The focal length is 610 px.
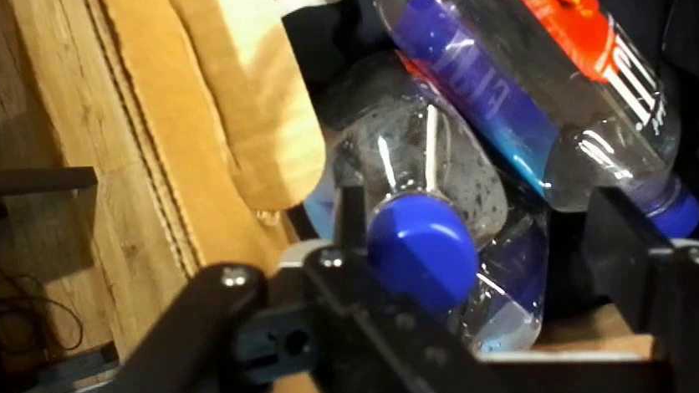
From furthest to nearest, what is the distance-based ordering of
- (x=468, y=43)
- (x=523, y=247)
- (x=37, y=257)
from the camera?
1. (x=37, y=257)
2. (x=523, y=247)
3. (x=468, y=43)

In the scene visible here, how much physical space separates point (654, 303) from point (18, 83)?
151.8cm

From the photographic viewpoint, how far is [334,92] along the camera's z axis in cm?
29.9

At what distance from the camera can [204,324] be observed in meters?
0.104

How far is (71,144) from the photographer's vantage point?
1.377 metres

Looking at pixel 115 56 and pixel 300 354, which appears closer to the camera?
pixel 300 354

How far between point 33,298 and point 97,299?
146mm

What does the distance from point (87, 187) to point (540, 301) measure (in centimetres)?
131.0

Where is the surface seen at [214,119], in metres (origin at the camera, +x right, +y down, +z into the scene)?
(-0.041, -0.024, 0.187)

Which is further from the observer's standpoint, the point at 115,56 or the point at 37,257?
the point at 37,257

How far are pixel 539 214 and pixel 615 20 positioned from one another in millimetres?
92

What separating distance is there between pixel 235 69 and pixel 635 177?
0.168 metres

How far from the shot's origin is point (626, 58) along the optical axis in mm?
238

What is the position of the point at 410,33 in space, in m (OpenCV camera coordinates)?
(0.024, -0.065, 0.238)

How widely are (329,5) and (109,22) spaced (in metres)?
0.170

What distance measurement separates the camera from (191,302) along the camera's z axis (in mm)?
110

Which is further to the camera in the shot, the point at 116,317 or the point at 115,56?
the point at 116,317

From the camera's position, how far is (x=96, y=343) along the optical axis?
1424 millimetres

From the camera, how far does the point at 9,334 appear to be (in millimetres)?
1436

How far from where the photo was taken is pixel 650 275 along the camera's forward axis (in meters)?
0.135

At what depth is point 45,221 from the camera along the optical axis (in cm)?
139.7

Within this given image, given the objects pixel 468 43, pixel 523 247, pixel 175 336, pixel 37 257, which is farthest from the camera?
pixel 37 257

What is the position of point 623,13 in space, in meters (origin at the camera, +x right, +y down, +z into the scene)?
(0.116, -0.078, 0.253)
